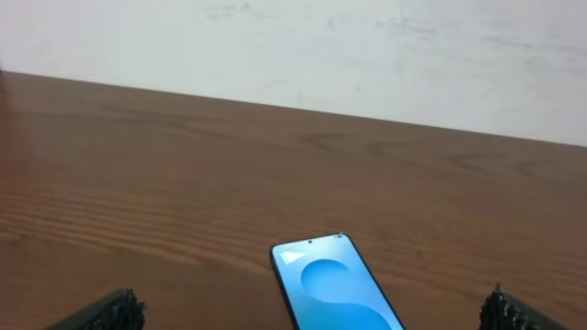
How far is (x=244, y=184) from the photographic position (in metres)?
0.429

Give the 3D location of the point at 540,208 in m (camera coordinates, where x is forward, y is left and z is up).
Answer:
(0.429, -0.286, -0.050)

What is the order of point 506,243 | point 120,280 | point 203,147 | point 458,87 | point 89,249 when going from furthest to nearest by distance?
point 458,87 > point 203,147 > point 506,243 > point 89,249 > point 120,280

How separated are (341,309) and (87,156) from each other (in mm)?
341

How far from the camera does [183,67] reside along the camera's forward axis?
61.0 cm

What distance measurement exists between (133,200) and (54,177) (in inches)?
3.74

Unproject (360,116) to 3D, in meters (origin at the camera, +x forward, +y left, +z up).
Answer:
(0.613, -0.107, 0.076)

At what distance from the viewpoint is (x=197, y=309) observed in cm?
28.6

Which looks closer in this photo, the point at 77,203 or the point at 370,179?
the point at 77,203

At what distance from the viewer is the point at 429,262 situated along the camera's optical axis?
34.4 cm

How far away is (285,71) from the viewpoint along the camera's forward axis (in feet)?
1.944

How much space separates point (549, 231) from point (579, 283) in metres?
0.076

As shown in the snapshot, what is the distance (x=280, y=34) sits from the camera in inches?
22.30

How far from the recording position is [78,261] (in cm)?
31.8

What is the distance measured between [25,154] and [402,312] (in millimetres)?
432

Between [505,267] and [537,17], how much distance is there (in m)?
0.365

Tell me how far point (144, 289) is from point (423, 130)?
45.3cm

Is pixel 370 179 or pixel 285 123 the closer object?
pixel 370 179

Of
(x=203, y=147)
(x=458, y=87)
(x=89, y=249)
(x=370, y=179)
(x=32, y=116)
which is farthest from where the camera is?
(x=458, y=87)

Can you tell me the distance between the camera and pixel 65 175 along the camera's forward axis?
1.378 feet

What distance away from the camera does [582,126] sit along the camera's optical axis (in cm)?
57.5

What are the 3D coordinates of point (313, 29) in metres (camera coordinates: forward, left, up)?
(0.557, -0.030, 0.193)

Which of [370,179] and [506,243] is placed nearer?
[506,243]
